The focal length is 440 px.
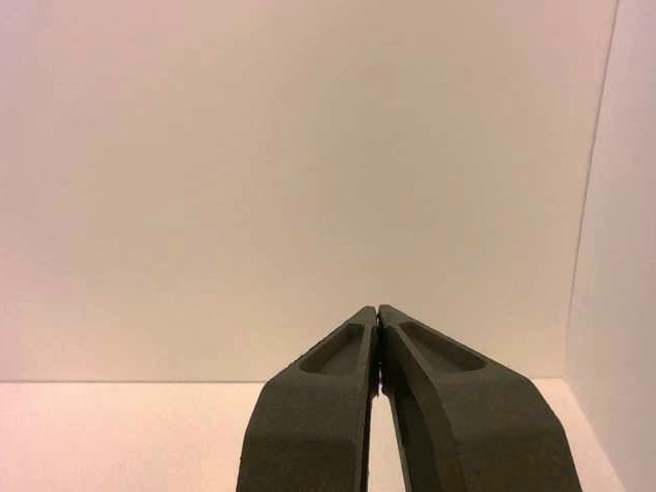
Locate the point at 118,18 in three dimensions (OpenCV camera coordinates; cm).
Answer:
(-19.8, -21.6, 42.3)

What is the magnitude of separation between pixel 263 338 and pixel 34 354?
29.6 cm

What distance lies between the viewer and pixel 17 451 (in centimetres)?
52.4

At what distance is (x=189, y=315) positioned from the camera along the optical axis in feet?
1.767

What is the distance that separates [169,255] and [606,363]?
49.3 cm

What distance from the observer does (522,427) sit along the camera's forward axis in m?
0.069

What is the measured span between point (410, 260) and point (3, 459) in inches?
20.28

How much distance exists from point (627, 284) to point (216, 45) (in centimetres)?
46.0

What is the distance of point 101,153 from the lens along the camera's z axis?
471 millimetres

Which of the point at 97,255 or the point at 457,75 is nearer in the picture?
the point at 457,75

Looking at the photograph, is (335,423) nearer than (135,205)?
Yes

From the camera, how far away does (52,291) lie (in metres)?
0.538

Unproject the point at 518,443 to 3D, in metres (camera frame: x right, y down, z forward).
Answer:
(0.031, 0.032, 0.068)

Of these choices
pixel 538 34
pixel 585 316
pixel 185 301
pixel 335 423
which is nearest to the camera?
pixel 335 423

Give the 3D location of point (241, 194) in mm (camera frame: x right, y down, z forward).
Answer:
(-92, -56, 476)

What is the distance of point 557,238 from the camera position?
475 mm

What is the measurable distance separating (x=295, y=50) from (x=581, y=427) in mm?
508

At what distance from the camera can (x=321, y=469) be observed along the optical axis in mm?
69

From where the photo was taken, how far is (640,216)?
383 millimetres

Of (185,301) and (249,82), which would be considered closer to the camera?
(249,82)

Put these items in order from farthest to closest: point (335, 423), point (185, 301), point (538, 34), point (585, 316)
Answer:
point (185, 301) > point (585, 316) > point (538, 34) > point (335, 423)

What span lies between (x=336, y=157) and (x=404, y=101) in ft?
0.288

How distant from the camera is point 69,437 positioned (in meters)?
0.535
